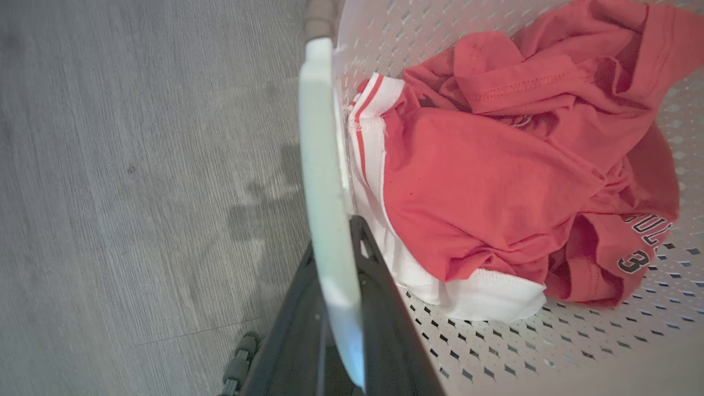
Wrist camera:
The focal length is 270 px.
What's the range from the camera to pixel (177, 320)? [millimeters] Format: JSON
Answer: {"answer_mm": 362}
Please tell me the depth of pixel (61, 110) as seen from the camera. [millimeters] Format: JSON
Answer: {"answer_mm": 333}
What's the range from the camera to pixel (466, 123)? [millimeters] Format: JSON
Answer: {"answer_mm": 168}
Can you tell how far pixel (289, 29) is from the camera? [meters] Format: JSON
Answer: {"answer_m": 0.358}
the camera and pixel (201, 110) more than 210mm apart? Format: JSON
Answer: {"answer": true}
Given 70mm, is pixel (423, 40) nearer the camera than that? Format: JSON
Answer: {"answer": false}
